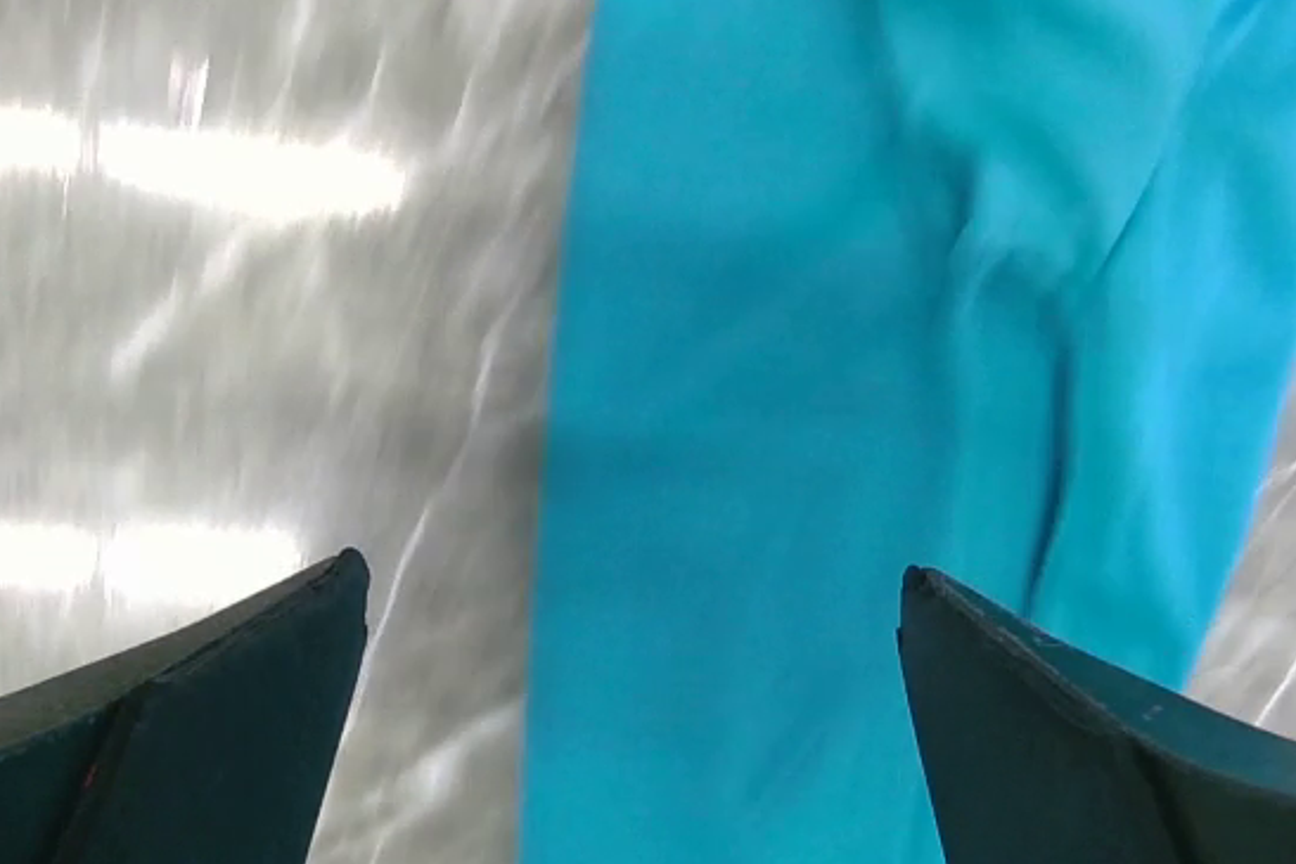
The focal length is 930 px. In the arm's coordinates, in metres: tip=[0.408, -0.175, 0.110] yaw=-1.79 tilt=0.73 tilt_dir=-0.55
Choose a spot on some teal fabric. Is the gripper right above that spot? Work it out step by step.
Teal fabric: at (946, 204)
Going straight down, the gripper lands at: (542, 468)
Error right in the picture ≈ 0.108 m
Error up in the picture ≈ 0.069 m
Picture right, in the arm's axes = (cos(yaw), sin(yaw)) = (cos(-1.79), sin(-1.79)) = (-0.217, -0.976)
Picture up, in the arm's axes = (-sin(yaw), cos(yaw)) = (0.976, -0.217)
Move = error right × picture right + error up × picture up = 0.108 × (-0.217, -0.976) + 0.069 × (0.976, -0.217) = (0.044, -0.120) m
New position = tip + move = (0.408, -0.175) + (0.044, -0.120) = (0.452, -0.295) m
Length of the move = √(0.044² + (-0.120)²) = 0.128 m
Lined up (within 0.02 m)? 0.128 ≥ 0.02, so no
